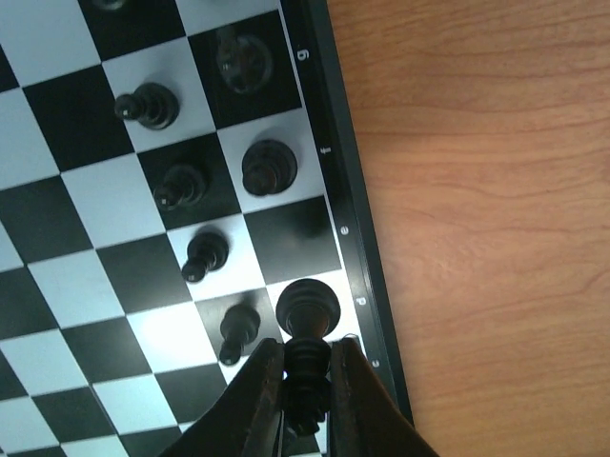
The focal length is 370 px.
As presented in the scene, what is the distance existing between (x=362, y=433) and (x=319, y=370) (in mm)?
37

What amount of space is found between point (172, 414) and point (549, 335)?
0.599ft

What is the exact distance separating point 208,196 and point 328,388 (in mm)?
84

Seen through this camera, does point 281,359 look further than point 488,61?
No

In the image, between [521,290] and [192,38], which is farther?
[521,290]

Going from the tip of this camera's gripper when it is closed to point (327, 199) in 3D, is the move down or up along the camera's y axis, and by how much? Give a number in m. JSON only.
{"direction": "up", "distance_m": 0.044}

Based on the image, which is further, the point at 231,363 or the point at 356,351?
the point at 231,363

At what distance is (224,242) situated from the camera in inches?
5.70

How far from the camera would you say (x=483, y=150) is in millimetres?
148

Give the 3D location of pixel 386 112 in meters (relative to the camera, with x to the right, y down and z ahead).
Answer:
(0.031, -0.045, 0.144)

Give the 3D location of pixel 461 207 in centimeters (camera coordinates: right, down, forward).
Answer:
(6.5, -0.9, 15.5)

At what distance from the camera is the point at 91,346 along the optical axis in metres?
0.17

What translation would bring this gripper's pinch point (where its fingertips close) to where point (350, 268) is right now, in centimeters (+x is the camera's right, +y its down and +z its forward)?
(1.7, -1.8, 5.3)

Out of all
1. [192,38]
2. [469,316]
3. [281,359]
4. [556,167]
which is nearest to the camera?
[281,359]

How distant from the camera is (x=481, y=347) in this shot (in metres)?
0.18

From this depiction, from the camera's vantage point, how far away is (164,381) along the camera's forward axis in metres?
0.17

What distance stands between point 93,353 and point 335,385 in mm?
143

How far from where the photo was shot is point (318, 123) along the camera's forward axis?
130 millimetres

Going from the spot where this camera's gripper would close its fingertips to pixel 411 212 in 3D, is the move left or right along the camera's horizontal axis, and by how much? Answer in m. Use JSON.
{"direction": "right", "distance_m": 0.043}

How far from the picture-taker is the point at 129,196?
0.14 metres

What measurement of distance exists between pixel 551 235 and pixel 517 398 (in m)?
0.09

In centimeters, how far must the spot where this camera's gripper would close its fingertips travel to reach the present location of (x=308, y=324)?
1.3

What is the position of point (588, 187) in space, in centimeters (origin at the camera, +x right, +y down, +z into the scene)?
(11.5, -1.7, 15.1)

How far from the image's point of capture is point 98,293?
15.6 cm

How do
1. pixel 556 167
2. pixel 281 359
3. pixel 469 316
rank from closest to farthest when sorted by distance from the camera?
pixel 281 359 → pixel 556 167 → pixel 469 316

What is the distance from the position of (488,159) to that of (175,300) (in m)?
0.14

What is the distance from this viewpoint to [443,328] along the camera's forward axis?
0.17 m
